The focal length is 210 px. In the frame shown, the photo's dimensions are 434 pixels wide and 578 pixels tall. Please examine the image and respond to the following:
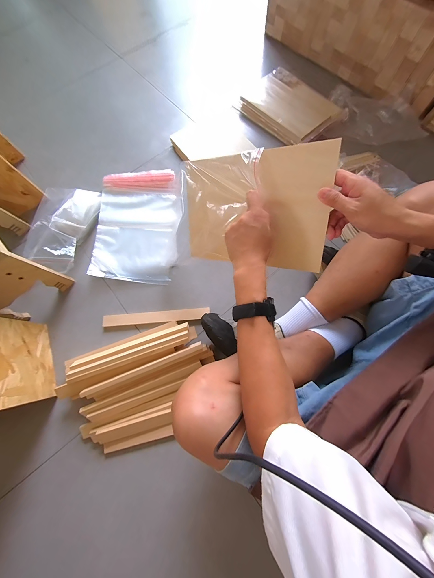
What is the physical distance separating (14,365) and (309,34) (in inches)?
57.59

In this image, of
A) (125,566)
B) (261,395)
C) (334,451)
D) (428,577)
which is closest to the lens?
(428,577)

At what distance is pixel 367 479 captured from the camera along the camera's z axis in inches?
7.50

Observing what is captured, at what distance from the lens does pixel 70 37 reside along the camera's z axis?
1.048 m

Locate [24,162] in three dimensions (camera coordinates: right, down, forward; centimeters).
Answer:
(-72.0, -47.3, 79.8)

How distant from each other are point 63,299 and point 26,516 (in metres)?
0.577

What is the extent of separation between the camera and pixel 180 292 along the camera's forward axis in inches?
24.46

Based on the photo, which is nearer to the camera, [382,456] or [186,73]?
[382,456]

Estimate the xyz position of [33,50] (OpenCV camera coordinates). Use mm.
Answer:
(-852, -1104, 988)

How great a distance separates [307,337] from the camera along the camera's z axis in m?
0.453

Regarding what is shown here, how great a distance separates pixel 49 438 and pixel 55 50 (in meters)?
1.649

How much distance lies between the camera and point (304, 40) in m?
0.855

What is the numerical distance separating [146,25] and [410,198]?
5.378 feet

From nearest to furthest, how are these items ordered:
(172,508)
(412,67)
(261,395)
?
(261,395), (172,508), (412,67)

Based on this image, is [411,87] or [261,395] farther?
[411,87]

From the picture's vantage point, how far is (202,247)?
0.493 m

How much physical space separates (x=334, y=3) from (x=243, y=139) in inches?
20.90

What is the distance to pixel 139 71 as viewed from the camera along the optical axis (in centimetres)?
92.8

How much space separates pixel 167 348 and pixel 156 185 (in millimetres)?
528

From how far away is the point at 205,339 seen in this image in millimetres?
553

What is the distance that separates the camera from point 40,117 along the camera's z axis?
85.7 centimetres

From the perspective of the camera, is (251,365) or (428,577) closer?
(428,577)

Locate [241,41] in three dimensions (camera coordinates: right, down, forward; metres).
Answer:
(0.113, -1.135, 0.977)
